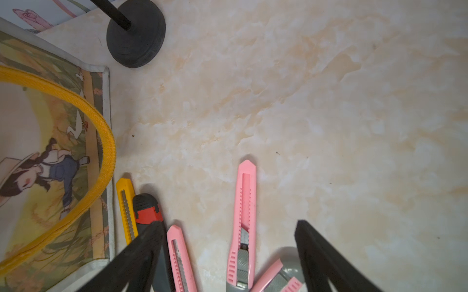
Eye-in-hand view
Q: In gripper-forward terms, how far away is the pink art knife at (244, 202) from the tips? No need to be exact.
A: 0.09 m
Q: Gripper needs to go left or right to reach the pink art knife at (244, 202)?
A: Right
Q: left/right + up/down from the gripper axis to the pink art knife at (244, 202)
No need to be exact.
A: 0.02 m right; 0.07 m down
